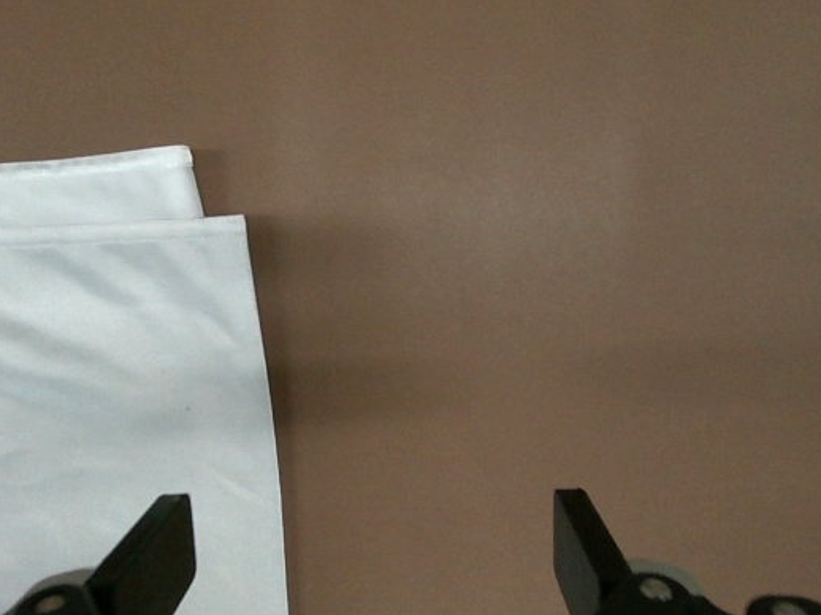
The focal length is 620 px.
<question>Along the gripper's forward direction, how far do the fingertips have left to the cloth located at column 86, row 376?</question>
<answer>About 174 mm.</answer>
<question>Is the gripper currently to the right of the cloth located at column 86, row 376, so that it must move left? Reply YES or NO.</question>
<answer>YES.</answer>
